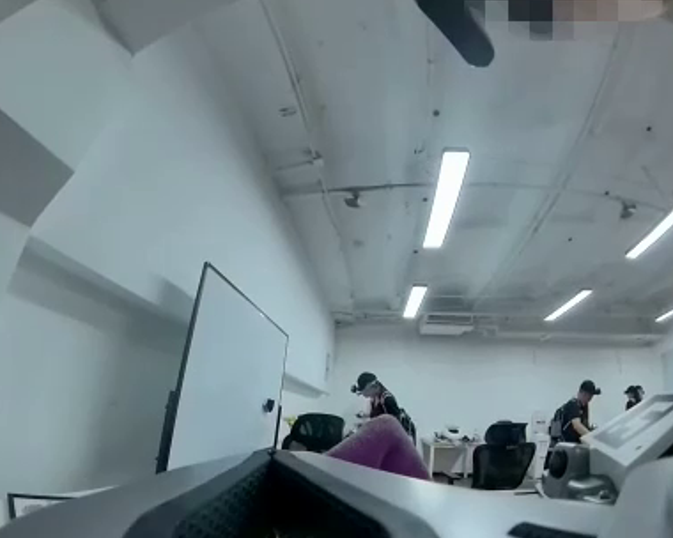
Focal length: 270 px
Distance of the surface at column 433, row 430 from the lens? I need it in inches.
Approx. 167.2 in.
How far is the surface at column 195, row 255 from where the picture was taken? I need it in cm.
Approx. 121.5 cm.
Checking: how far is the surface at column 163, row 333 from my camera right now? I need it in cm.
Approx. 109.7 cm.
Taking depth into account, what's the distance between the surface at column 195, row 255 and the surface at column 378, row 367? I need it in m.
Approx. 4.494 m.
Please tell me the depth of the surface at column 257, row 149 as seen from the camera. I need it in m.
Approx. 2.142 m.
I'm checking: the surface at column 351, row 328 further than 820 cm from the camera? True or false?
False.
